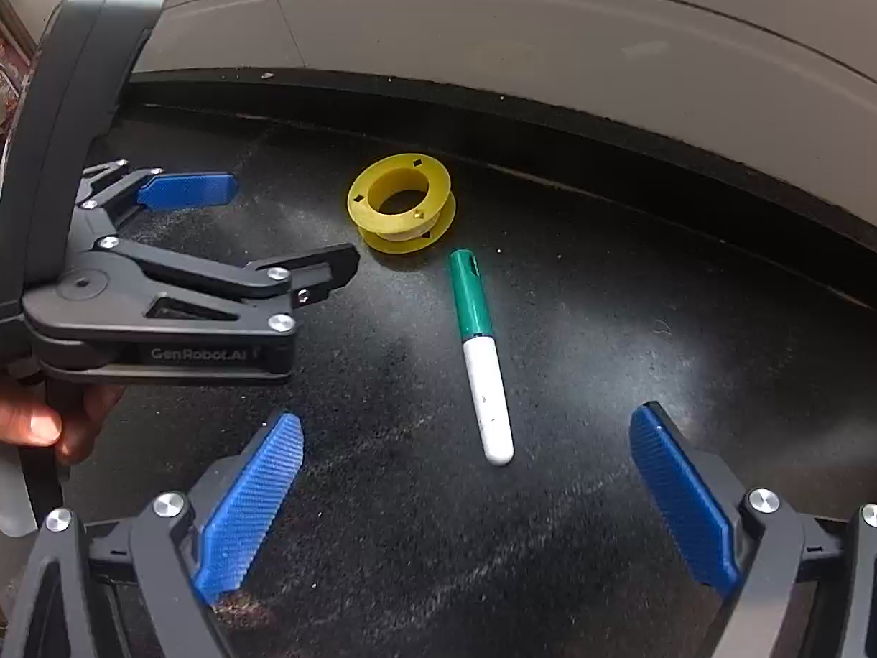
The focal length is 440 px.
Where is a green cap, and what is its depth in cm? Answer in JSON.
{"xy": [474, 323], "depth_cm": 19.1}
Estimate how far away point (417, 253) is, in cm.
22.9
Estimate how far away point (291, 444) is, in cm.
10.7
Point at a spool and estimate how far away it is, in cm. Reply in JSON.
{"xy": [402, 233], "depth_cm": 21.5}
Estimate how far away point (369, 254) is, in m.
0.23
